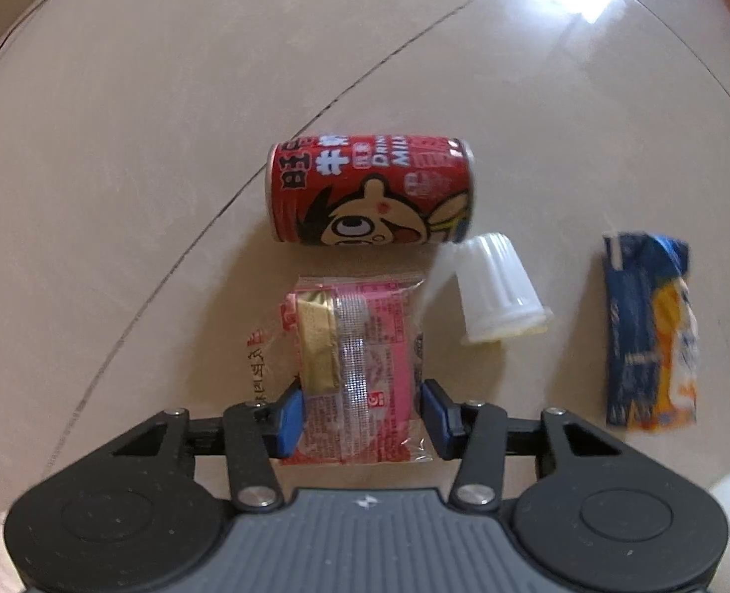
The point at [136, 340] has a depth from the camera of 0.167 meters.
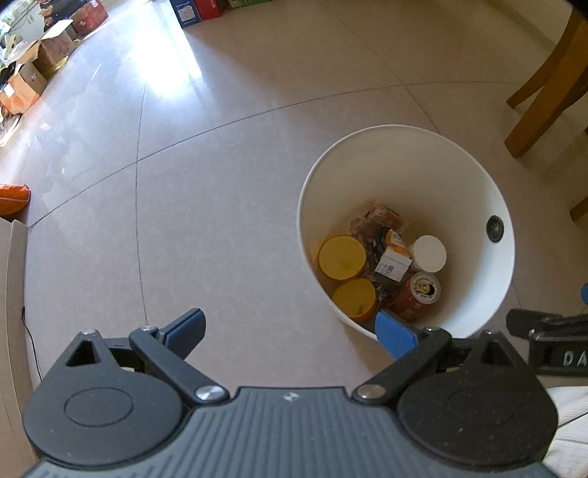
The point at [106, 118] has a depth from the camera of 0.794 meters.
